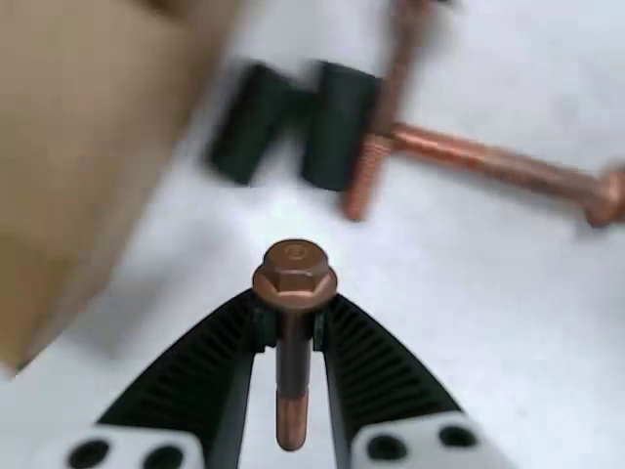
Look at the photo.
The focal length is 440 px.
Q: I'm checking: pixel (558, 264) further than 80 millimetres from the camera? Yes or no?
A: yes
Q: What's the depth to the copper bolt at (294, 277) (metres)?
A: ~0.114 metres
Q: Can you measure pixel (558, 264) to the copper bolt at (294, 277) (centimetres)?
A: ~10.9 centimetres
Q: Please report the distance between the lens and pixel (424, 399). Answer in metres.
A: ~0.087 metres
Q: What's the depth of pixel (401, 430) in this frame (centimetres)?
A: ~7.8 centimetres
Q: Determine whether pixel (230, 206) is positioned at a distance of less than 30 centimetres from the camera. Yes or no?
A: yes
